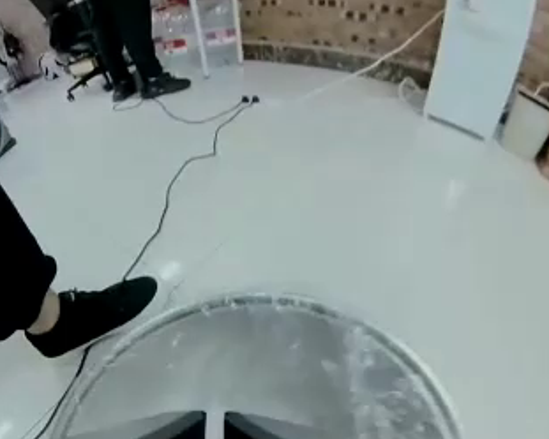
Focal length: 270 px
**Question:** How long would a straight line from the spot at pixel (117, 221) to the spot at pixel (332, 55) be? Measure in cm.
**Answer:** Roughly 155.7 cm

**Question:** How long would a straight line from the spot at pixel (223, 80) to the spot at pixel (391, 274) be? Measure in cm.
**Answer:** Roughly 143.3 cm

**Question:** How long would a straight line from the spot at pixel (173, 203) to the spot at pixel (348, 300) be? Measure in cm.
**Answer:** Roughly 50.4 cm

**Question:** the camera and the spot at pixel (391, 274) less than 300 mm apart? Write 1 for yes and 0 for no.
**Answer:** 0

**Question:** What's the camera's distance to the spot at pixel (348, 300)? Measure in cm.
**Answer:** Roughly 49.7 cm

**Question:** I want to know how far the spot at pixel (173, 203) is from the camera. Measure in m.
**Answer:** Roughly 0.700 m

